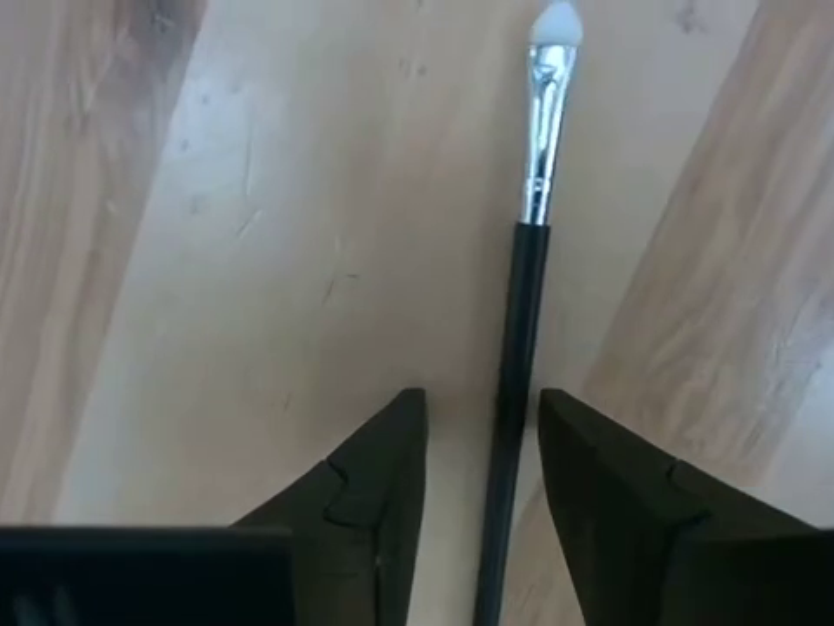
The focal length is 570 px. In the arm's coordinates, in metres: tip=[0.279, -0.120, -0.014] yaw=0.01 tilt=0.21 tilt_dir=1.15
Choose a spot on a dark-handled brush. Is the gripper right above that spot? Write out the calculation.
Dark-handled brush: pixel (522, 296)
Where the gripper would land: (486, 415)
Error right in the image ≈ 0.006 m
Error up in the image ≈ 0.024 m
Image right, in the arm's axes = (cos(yaw), sin(yaw)) = (cos(0.01), sin(0.01)) = (1.000, 0.010)
Image up, in the arm's axes = (-sin(yaw), cos(yaw)) = (-0.010, 1.000)
Move = error right · image right + error up · image up = 0.006 · (1.000, 0.010) + 0.024 · (-0.010, 1.000) = (0.006, 0.024) m
New position = tip + move = (0.279, -0.120) + (0.006, 0.024) = (0.285, -0.096) m
Length of the move = √(0.006² + 0.024²) = 0.025 m
Lined up (within 0.02 m)? 0.025 ≥ 0.02, so no
